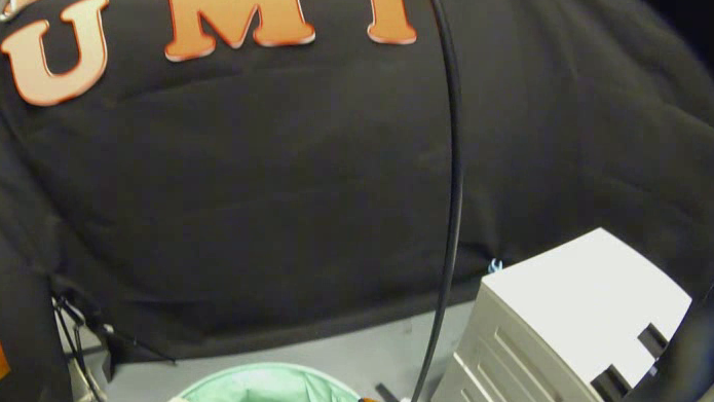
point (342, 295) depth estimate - 1.10 m
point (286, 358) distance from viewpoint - 1.00 m
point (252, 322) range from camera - 1.01 m
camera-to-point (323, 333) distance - 1.09 m
